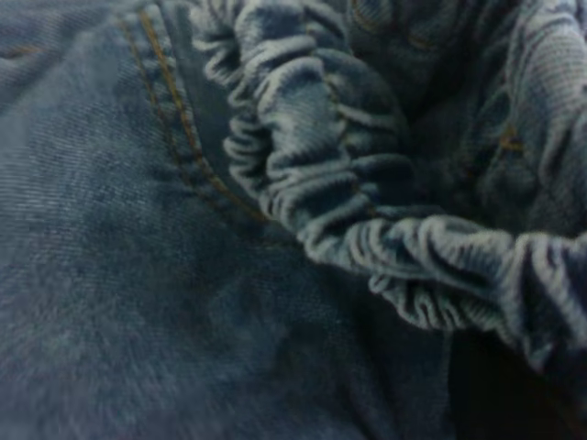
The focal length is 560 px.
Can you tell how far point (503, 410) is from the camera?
It's roughly 9 cm from the lens.

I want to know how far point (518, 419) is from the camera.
Point (518, 419) sits about 8 cm away.

